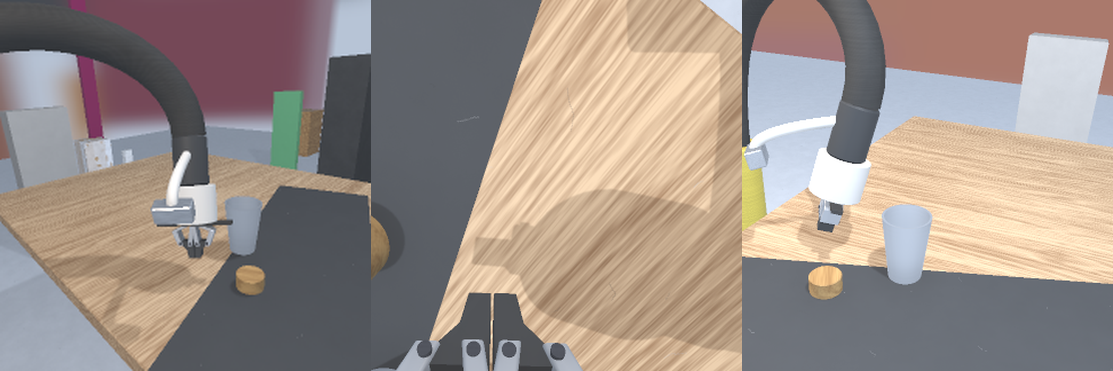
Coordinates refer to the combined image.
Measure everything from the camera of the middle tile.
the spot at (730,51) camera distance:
6 in
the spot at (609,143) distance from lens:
6 in
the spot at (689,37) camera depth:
5 in
